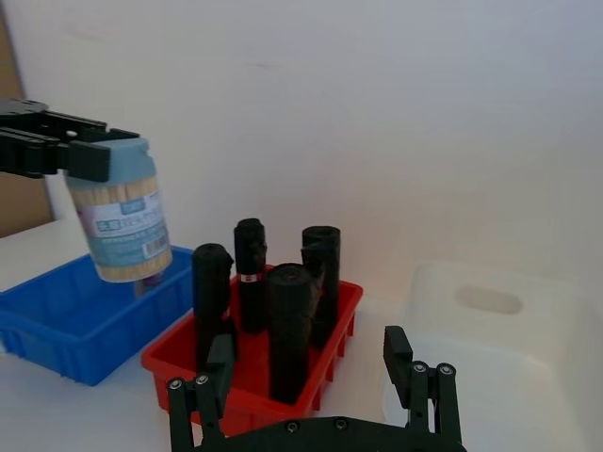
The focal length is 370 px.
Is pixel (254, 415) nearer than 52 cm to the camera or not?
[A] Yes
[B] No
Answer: A
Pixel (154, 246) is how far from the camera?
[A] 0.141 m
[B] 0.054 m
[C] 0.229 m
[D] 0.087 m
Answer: C
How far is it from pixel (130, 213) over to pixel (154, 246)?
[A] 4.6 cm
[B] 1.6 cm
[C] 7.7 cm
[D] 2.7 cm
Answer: D
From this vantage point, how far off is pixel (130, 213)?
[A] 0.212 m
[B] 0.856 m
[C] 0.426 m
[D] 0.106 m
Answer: A
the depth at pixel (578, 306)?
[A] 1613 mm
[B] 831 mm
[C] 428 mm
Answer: C
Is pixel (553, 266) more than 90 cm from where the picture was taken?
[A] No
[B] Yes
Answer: A
